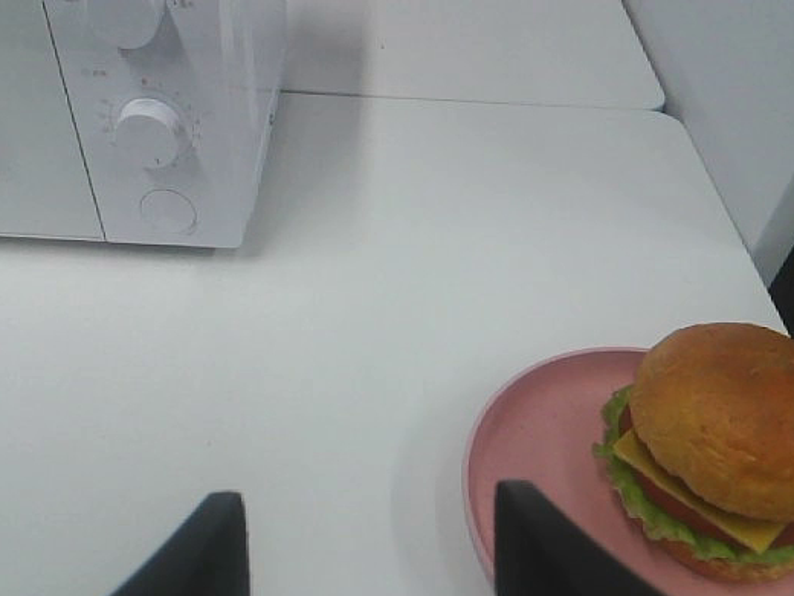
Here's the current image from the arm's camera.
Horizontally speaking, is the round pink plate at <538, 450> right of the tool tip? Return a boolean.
True
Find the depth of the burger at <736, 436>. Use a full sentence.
The distance from the camera to the burger at <736, 436> comes out to 13.4 inches.
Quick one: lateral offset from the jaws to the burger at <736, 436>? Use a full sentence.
In the left-right direction, the burger at <736, 436> is displaced from the claw by 6.6 inches right.
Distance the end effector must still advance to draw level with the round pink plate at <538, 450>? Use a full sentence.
Along the tool axis, the round pink plate at <538, 450> sits beyond the tool tip by 10.5 inches.
